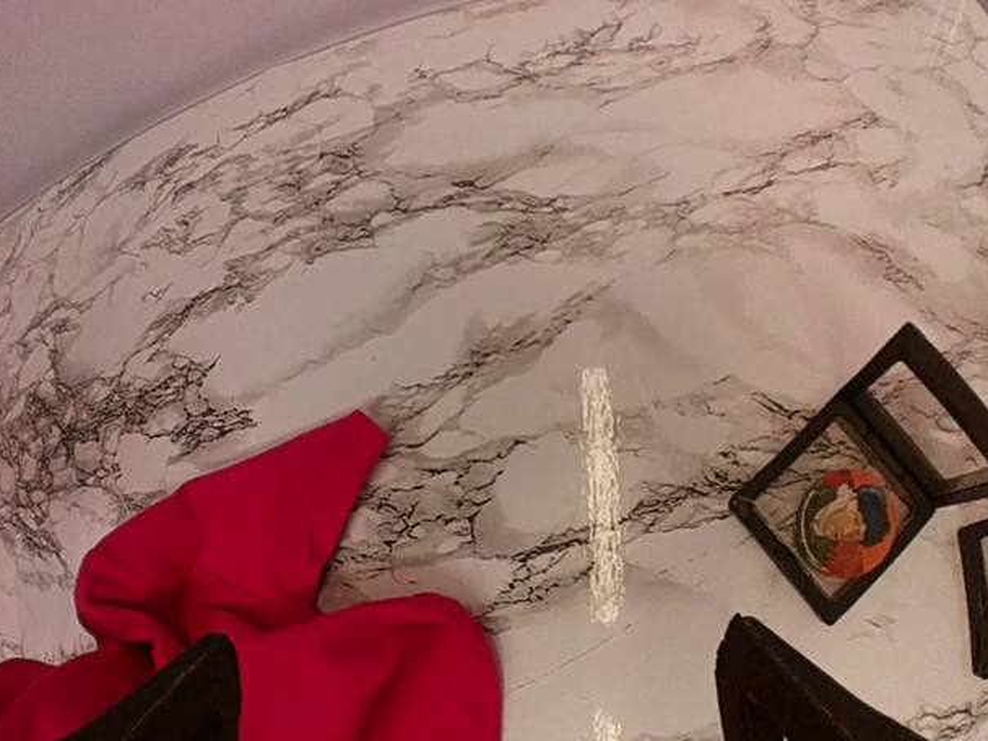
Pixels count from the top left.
> Tell me the horizontal and vertical moves to align the end effector with the red cloth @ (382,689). Tell me briefly.
Approximately 3.6 centimeters left and 11.1 centimeters down.
> how far forward along the gripper's pointing direction is the red cloth relative to the finger tips
Tell me briefly.
6.6 centimeters in the pointing direction.
